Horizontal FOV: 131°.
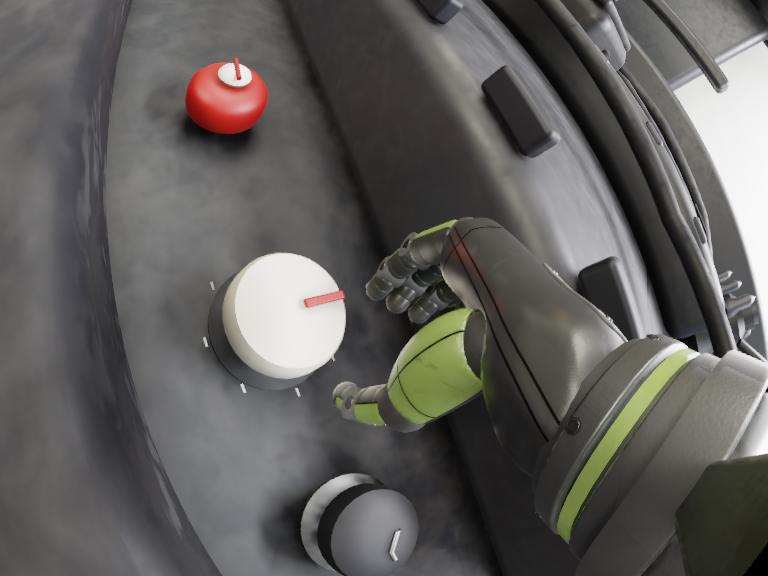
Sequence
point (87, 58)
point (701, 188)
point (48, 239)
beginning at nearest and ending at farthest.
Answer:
point (48, 239)
point (87, 58)
point (701, 188)

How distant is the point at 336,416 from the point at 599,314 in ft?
0.975

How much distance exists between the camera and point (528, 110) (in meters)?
0.246

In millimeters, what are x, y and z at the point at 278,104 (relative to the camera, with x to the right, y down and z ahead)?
(-150, -261, 413)

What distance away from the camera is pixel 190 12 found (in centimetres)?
36.4

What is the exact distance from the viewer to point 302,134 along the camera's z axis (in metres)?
0.420

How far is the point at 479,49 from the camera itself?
35.5cm

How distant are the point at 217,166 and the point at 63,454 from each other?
0.336 m

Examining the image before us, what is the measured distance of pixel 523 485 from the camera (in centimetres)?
30.2

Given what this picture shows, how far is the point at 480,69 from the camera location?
0.311m

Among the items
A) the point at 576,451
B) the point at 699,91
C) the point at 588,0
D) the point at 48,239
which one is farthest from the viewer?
the point at 699,91

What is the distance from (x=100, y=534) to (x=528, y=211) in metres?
0.342

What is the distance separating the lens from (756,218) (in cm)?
116.3

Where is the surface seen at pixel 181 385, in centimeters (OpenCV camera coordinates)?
(-17.7, 8.5, 24.7)

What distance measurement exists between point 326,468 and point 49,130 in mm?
346

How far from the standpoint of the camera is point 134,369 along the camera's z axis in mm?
226

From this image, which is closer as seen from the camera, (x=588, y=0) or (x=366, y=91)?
(x=366, y=91)

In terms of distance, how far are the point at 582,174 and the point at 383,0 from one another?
0.372 meters

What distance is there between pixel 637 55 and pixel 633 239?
1.080 meters

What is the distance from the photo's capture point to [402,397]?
0.112 metres

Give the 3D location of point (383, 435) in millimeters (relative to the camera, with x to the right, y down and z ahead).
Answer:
(-1, 164, 348)

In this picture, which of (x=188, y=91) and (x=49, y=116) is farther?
(x=188, y=91)

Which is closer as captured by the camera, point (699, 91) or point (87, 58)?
point (87, 58)
